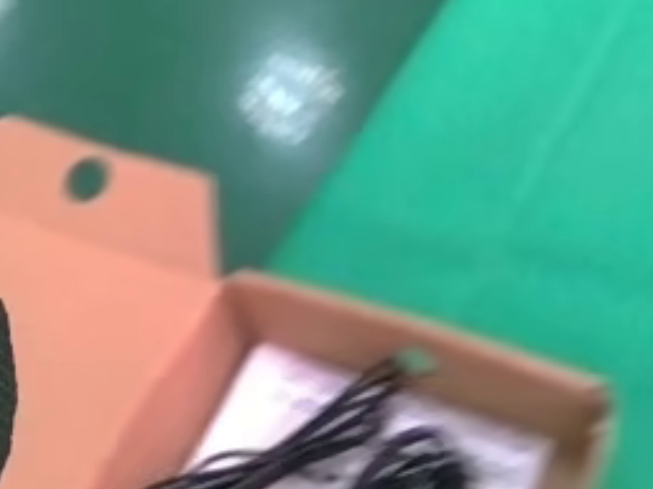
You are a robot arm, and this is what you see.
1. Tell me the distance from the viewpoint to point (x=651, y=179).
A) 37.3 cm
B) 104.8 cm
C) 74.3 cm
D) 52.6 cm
D
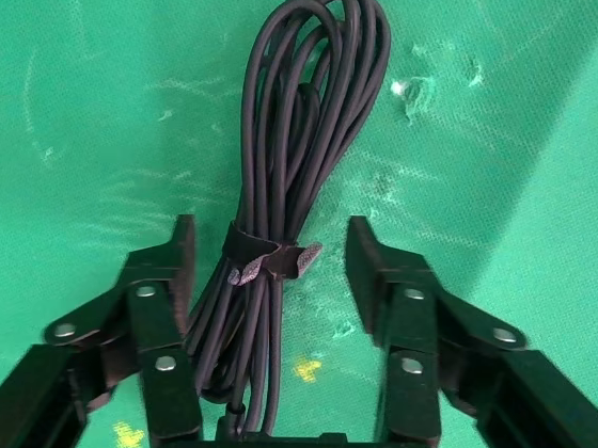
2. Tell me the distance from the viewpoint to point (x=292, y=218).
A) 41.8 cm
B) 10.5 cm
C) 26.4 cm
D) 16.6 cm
D
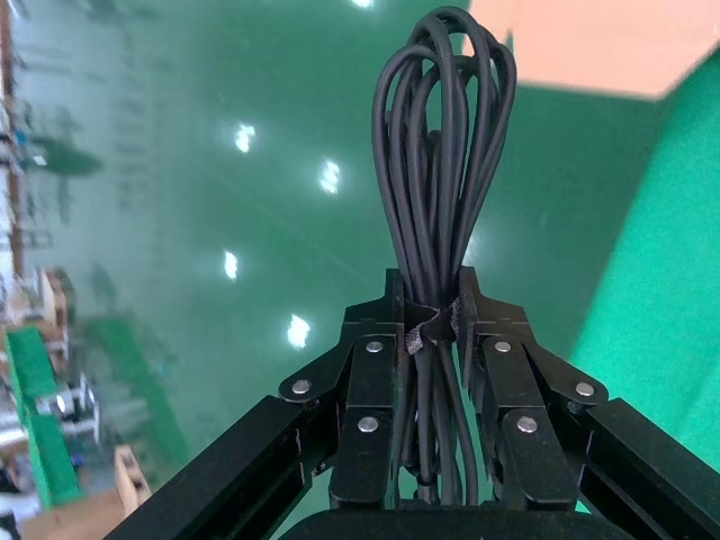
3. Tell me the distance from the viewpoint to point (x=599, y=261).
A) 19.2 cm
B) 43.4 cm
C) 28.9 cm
B
